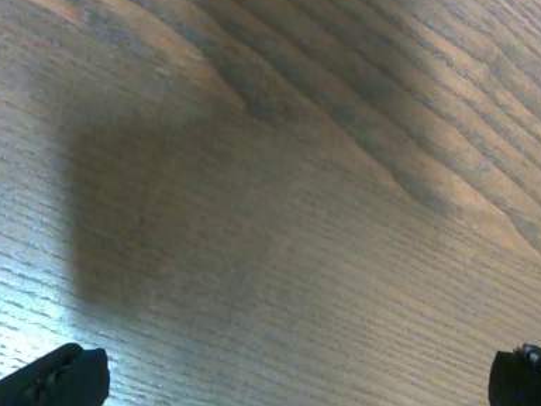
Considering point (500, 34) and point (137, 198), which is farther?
point (500, 34)

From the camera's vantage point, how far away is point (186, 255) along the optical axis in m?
0.167

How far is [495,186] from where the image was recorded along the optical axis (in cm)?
20.3

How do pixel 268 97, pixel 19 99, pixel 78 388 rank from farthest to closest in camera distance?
pixel 268 97 > pixel 19 99 > pixel 78 388

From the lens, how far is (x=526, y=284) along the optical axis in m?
0.209

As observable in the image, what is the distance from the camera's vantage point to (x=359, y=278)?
0.186m

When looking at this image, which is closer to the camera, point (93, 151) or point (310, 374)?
point (93, 151)

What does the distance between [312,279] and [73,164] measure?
95mm

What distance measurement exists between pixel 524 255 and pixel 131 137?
0.181 metres

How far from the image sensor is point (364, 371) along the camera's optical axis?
0.615 feet

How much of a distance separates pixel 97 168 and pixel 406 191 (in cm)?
12.0

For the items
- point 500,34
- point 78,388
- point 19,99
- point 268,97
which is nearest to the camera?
point 78,388

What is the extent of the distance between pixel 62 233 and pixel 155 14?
0.081 metres

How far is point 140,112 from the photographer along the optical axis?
0.530ft

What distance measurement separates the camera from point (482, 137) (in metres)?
0.200

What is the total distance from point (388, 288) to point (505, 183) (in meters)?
0.075

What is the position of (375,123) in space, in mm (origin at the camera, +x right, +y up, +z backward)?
(43, 33, -186)

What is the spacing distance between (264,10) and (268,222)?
3.11 inches

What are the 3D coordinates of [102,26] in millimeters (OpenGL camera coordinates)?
(-56, 59, -158)

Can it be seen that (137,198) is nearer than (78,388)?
No

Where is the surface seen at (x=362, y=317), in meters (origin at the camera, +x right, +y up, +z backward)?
(0.038, -0.048, -0.187)

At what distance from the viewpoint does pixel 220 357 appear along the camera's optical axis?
6.74 inches

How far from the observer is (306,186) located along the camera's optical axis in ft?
0.585
